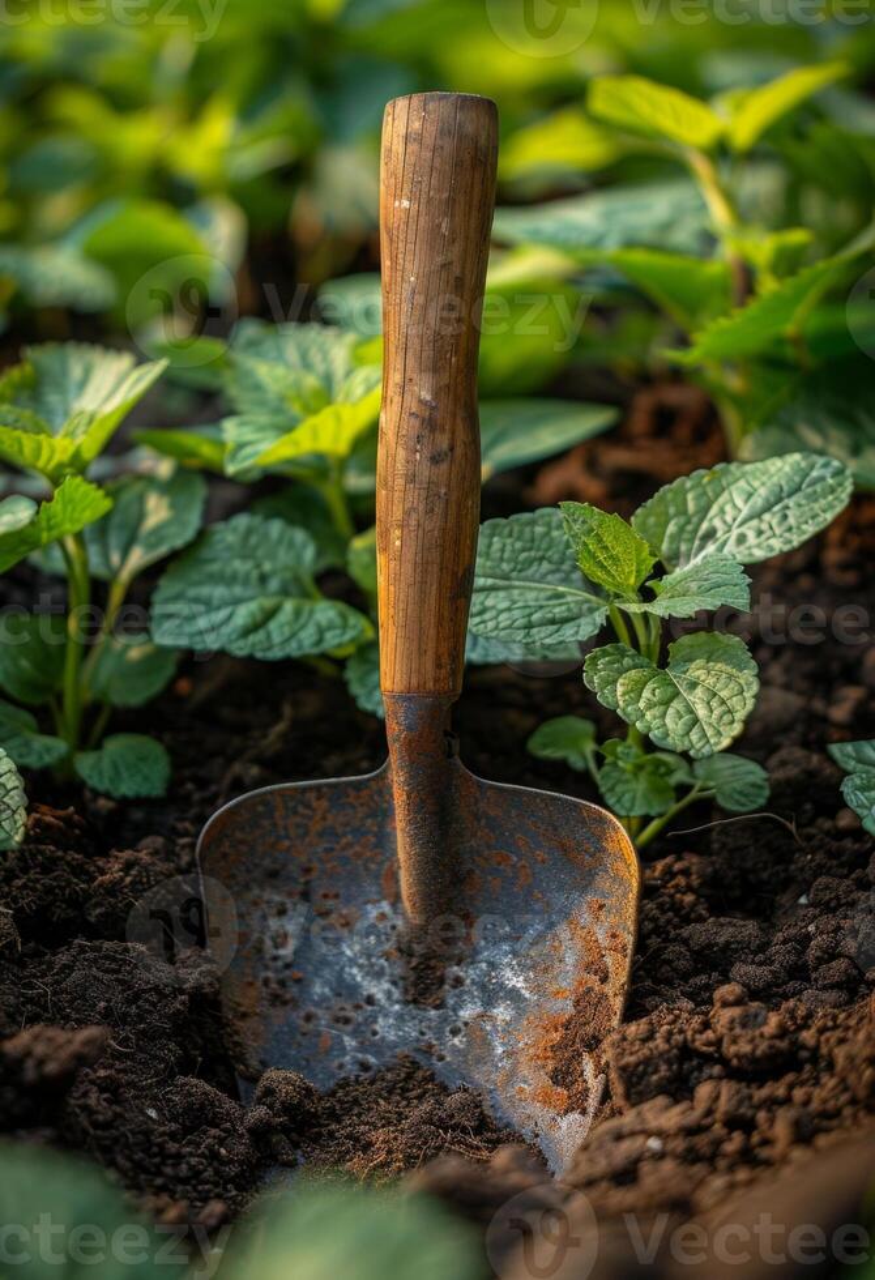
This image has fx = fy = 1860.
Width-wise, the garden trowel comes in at 0.11 m.
